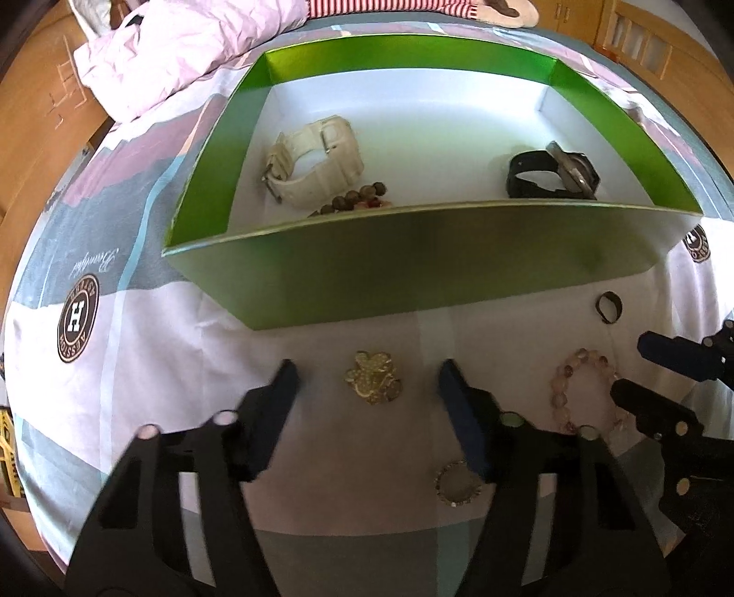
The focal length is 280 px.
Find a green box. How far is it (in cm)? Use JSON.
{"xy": [413, 256], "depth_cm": 8.8}
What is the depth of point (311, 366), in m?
0.125
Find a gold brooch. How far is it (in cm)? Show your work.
Location: (374, 378)
Edge pixels: (349, 386), (395, 367)
Span in pixels = sqrt((395 - 349)^2 + (386 - 367)^2) = 50 px
Actual span ≈ 2.2 cm
Depth = focal length * actual span / span in pixels = 280 * 2.2 / 50 = 12.3 cm
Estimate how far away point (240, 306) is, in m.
0.107
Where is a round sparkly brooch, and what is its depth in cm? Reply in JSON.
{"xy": [458, 484], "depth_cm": 9.8}
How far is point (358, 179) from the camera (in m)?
0.173
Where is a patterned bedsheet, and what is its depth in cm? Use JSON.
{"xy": [137, 348], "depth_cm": 13.0}
